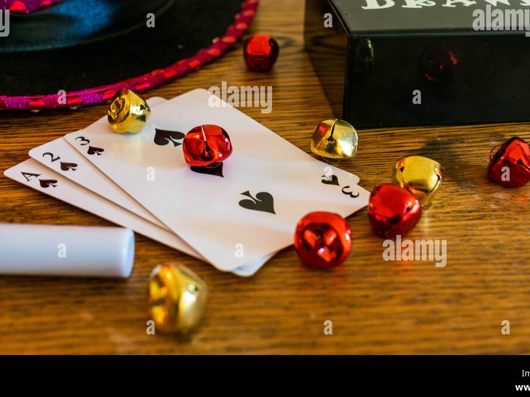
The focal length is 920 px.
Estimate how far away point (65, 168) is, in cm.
34.3
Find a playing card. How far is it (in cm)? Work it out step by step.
Pixel: (226, 191)
Edge pixels: (65, 138), (348, 214)
Apparent size = sqrt((348 - 65)^2 + (214 - 138)^2) = 293 px
Real size ≈ 10.8 cm
Distance from the camera = focal length * real size / apparent size = 920 * 10.8 / 293 = 33.9 cm
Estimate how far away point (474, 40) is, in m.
0.361
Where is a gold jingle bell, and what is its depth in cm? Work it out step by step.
Pixel: (175, 298)
Edge pixels: (171, 262), (179, 332)
Apparent size = sqrt((179 - 171)^2 + (332 - 262)^2) = 70 px
Real size ≈ 2.1 cm
Distance from the camera = focal length * real size / apparent size = 920 * 2.1 / 70 = 27.6 cm
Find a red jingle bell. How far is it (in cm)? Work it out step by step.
Pixel: (322, 239)
Edge pixels: (294, 233), (352, 246)
Apparent size = sqrt((352 - 294)^2 + (246 - 233)^2) = 59 px
Real size ≈ 1.9 cm
Distance from the camera = focal length * real size / apparent size = 920 * 1.9 / 59 = 29.6 cm
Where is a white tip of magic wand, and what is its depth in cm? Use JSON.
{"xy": [51, 251], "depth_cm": 29.0}
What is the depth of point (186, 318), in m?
0.272
